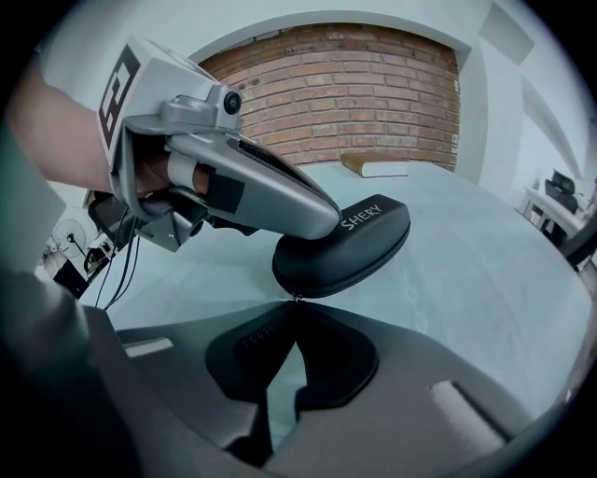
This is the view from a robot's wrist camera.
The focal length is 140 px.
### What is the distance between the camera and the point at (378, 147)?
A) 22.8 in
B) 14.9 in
A)

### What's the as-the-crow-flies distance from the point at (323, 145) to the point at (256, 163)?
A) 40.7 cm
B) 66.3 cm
B)

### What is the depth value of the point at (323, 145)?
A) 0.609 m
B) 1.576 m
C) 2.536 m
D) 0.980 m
A)

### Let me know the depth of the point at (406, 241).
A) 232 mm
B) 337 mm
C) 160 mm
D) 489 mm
C)

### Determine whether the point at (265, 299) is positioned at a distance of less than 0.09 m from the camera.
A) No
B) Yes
A)

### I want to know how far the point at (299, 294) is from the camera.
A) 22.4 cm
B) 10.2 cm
B)

